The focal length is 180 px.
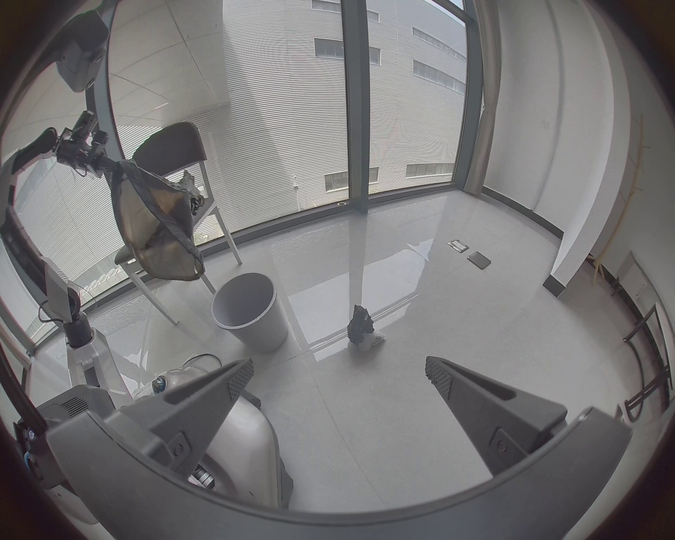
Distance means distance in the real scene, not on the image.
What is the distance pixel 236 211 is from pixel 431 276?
1.264 metres

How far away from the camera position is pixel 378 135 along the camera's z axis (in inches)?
46.89

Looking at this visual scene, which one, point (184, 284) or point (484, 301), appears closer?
point (484, 301)

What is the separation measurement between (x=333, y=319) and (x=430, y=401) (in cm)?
46.9

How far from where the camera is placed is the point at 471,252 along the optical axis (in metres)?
0.990

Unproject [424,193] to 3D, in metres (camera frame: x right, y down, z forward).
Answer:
(0.886, -0.782, 1.665)

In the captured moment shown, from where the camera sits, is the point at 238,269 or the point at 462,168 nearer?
the point at 238,269

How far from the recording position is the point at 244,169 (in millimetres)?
975

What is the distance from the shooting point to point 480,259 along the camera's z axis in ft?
3.097

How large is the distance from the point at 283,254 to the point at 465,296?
101.3 centimetres

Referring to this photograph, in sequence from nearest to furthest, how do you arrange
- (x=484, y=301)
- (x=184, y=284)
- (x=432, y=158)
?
(x=484, y=301)
(x=184, y=284)
(x=432, y=158)

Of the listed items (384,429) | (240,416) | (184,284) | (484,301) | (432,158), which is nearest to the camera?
(240,416)

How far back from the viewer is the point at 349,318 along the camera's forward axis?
0.730m

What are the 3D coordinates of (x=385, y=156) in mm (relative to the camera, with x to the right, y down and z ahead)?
(401, -935, 1329)

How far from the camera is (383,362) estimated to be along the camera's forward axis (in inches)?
22.99

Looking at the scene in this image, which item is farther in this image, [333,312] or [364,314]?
[333,312]

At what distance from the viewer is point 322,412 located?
476 mm

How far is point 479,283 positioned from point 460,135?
6.005 feet

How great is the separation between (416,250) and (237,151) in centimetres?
123.7

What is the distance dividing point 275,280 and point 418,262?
30.43 inches

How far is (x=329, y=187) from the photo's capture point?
1318 mm

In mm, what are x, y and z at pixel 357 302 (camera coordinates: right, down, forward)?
(86, 142, 790)

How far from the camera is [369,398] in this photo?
501mm
